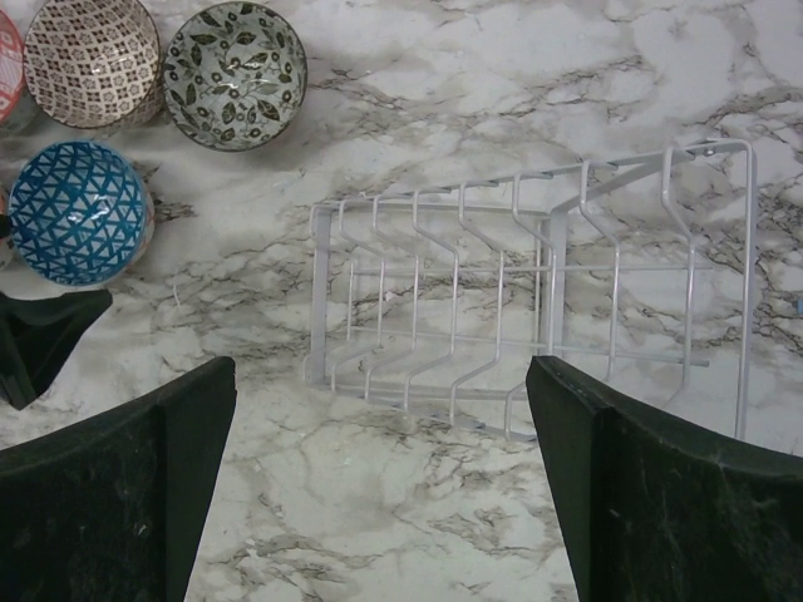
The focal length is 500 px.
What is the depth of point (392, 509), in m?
0.430
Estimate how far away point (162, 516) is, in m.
0.103
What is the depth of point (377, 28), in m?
0.428
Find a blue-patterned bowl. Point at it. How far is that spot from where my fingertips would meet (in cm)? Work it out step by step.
Where the fingertips would meet: at (381, 364), depth ≈ 14.9 cm
Blue-patterned bowl: at (79, 203), depth ≈ 43.2 cm
Forward = object depth − fingertip depth = 43.2 − 14.9 = 28.3 cm
Right of the fingertips ≈ -28.0 cm
Down from the fingertips ≈ -10.6 cm
Straight-line distance = √(forward² + right² + down²) = √(28.3² + (-28.0)² + (-10.6)²) = 41.2 cm
